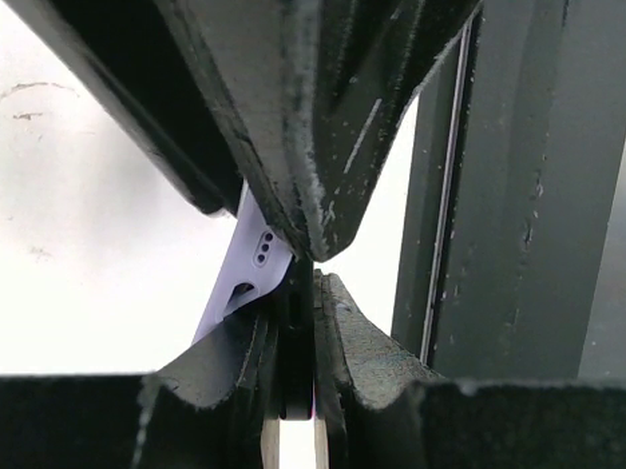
* **the spot at pixel (121, 90) depth (from camera) (meters):** 0.077
* **the spot at pixel (561, 104)-the spot at pixel (139, 10) closer to camera:** spot at pixel (139, 10)
* **the spot at pixel (535, 311) camera range (meters):** 0.390
* **the spot at pixel (139, 10) to the spot at pixel (535, 311) straight line (meters):** 0.380
* **depth of the spot at pixel (282, 239) (meters):** 0.101
* **more distant: the spot at pixel (292, 290) or the spot at pixel (545, 44):** spot at pixel (545, 44)
